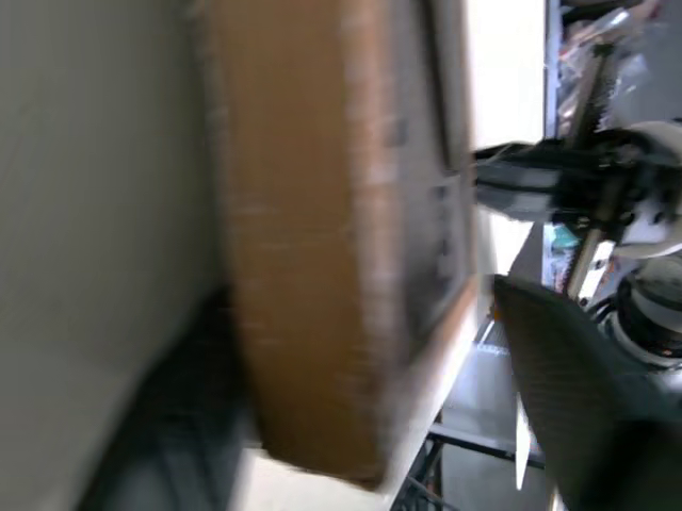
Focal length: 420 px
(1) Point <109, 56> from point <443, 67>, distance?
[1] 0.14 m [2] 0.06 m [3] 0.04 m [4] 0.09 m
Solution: 4
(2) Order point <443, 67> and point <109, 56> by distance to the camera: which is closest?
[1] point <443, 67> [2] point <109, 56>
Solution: 2
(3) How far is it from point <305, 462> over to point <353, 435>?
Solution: 0.01 m
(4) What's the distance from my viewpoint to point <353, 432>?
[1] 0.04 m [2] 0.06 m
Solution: 2
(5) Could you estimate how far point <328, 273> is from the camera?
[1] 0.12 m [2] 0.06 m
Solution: 2
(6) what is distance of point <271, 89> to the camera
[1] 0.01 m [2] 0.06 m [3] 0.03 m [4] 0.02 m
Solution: 2
